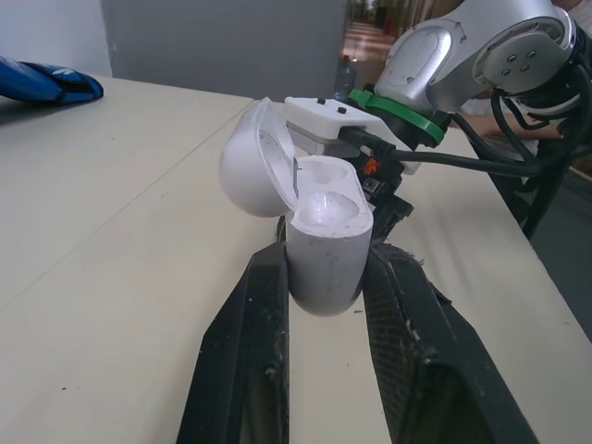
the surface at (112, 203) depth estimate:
33 cm.
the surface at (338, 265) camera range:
8 cm.
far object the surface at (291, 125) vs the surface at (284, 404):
The surface at (291, 125).
